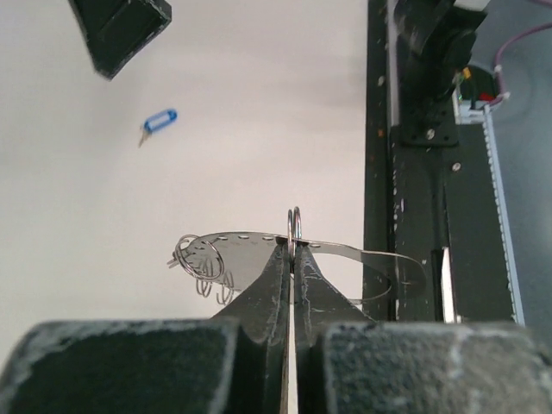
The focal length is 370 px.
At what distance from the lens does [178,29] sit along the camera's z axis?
0.62 m

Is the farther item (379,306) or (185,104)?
(185,104)

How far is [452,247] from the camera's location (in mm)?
400

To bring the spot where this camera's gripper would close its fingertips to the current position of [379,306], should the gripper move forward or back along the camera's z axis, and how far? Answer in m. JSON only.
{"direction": "forward", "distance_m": 0.245}

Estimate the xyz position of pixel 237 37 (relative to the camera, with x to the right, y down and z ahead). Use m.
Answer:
(-0.061, -0.271, 0.597)

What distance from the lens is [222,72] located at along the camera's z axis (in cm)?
56.7

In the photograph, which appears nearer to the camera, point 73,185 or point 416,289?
point 416,289

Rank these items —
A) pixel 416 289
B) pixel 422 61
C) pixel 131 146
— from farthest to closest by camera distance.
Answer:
1. pixel 131 146
2. pixel 422 61
3. pixel 416 289

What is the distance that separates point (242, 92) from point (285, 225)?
22.2 centimetres

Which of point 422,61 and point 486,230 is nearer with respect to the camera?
point 486,230

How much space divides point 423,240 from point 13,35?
2.439ft

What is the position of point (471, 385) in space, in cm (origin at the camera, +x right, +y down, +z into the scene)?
(1.6, 1.5, 3.0)

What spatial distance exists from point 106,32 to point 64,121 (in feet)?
1.21

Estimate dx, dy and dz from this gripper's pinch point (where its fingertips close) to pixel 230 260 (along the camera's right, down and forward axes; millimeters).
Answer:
(-25, 3, 3)

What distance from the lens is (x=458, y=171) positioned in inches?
17.31

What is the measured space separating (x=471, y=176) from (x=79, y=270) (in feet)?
1.58

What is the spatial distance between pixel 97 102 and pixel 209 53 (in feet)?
0.60

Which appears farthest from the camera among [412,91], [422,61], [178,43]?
[178,43]

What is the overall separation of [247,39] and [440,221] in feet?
1.34

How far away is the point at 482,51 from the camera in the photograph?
52.0 centimetres

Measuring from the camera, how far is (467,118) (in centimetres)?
47.2

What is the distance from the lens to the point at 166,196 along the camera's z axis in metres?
0.48

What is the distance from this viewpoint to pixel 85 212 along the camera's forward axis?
0.49 m

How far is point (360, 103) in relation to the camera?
51.3cm

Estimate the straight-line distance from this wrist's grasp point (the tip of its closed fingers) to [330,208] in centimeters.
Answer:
30.4

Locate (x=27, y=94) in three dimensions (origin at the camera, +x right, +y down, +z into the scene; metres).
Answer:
(-0.385, -0.175, 0.594)

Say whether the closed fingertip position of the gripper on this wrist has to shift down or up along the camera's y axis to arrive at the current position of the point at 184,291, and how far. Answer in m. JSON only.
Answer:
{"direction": "down", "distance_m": 0.077}
